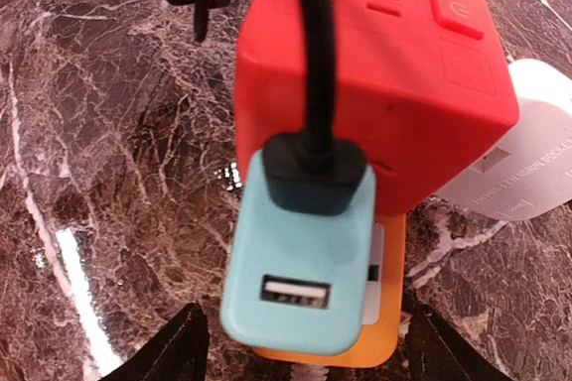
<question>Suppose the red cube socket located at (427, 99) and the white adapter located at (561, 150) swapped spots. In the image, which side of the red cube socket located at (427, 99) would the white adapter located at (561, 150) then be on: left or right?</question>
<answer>Left</answer>
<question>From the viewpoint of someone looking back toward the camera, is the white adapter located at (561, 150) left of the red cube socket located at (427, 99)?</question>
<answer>Yes</answer>
